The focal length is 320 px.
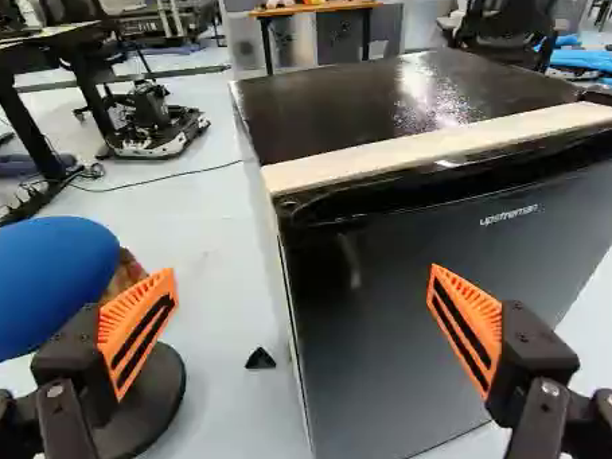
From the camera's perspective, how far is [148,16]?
4177 mm

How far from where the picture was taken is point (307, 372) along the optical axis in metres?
0.42

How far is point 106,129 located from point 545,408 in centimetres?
259.9

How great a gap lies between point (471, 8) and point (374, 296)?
196.7 cm

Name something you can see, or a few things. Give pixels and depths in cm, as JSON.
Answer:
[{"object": "dark door", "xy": [394, 260], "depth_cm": 32.4}]

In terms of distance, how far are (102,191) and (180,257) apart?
0.84 metres

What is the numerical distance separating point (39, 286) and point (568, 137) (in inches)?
29.51

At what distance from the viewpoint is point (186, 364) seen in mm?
1001

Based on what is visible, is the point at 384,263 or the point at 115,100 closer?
the point at 384,263

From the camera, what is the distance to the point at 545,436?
96 millimetres

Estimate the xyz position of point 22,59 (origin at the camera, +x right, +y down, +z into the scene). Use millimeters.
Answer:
(-1355, -807, 1425)

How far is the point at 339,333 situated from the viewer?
0.38 meters

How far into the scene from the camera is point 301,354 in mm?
395

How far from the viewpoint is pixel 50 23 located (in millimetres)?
1912

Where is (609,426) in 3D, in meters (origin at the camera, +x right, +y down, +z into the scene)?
(0.091, 0.059, 0.100)

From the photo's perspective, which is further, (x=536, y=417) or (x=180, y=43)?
(x=180, y=43)

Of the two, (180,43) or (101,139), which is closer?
(101,139)

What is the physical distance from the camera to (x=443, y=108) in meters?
0.39
